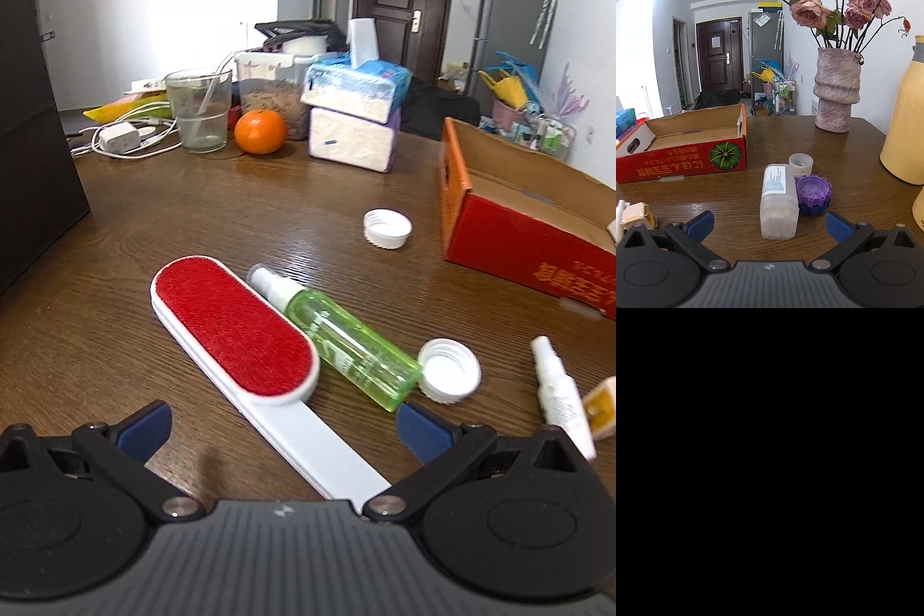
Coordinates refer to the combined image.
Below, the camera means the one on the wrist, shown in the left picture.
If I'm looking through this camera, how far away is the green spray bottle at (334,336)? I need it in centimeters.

Roughly 20.0 centimeters from the viewpoint.

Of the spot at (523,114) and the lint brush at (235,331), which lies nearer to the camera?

Should be the lint brush at (235,331).

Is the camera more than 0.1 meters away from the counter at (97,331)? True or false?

True.

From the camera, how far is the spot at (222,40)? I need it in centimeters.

Roughly 209.4 centimeters.

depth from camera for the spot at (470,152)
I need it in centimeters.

The depth is 41.1 centimeters.

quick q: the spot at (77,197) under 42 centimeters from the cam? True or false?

True.

